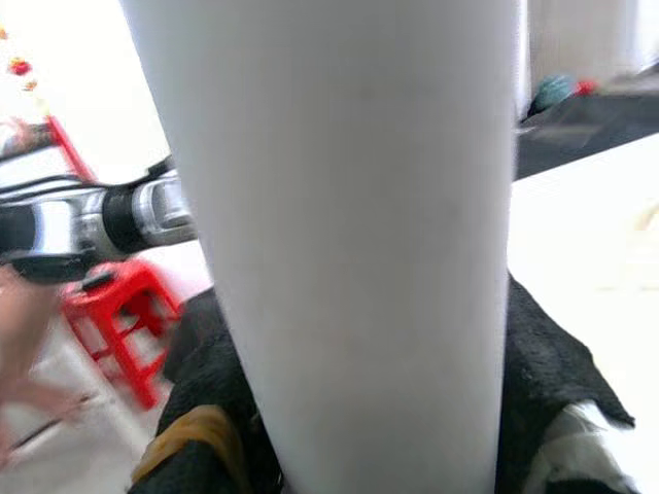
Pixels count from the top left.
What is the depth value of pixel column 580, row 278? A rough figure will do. Pixel column 580, row 278 sits about 33 cm away.
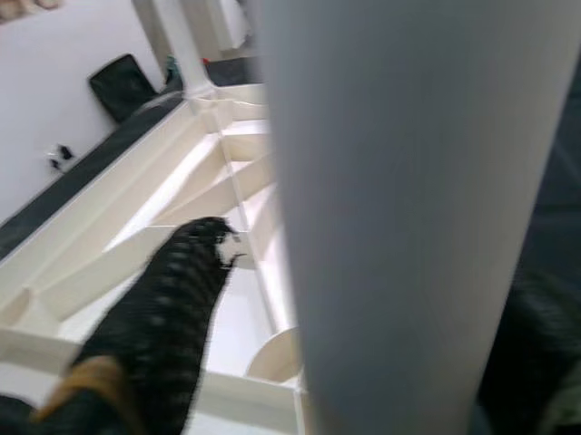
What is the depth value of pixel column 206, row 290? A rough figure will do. Pixel column 206, row 290 sits about 8 cm away.
